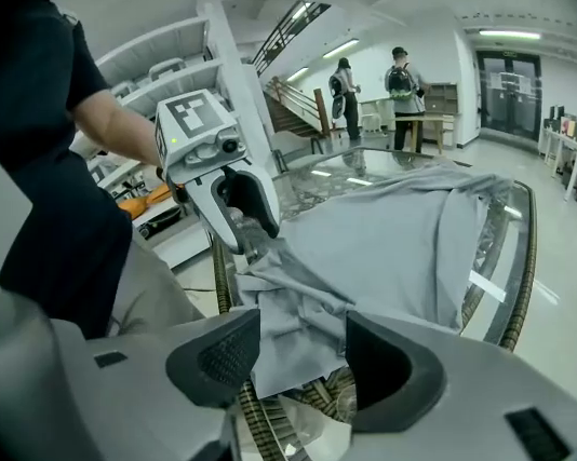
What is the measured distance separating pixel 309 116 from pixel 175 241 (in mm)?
4571

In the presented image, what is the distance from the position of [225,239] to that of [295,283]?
85mm

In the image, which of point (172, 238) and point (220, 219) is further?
point (172, 238)

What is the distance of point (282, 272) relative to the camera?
18.2 cm

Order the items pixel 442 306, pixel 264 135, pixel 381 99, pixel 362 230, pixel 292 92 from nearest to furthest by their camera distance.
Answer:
pixel 442 306
pixel 362 230
pixel 264 135
pixel 381 99
pixel 292 92

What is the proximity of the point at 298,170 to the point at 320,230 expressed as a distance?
1.317ft

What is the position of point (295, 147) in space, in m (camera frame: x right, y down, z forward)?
(0.072, -0.945, 1.737)

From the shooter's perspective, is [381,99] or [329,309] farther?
[381,99]

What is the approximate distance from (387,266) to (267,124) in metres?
4.01

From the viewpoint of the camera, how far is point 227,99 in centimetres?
129.2

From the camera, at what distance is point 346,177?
1.370 feet

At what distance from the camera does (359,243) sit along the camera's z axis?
181 millimetres

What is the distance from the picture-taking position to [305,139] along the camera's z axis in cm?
171.4

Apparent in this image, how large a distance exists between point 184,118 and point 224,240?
0.14 m

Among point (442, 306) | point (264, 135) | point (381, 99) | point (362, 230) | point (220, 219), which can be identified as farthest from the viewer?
point (381, 99)

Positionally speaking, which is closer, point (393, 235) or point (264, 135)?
point (393, 235)

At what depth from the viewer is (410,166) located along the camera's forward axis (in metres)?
0.37

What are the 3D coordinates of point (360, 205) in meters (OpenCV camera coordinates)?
(0.113, -0.040, 0.242)

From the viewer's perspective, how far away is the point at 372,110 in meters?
3.19

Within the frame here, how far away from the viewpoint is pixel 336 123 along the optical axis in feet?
15.35

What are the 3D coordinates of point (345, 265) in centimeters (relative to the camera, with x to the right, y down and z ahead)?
(6.0, 3.7, 16.5)

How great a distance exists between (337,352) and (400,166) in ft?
1.57

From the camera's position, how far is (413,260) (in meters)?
0.14
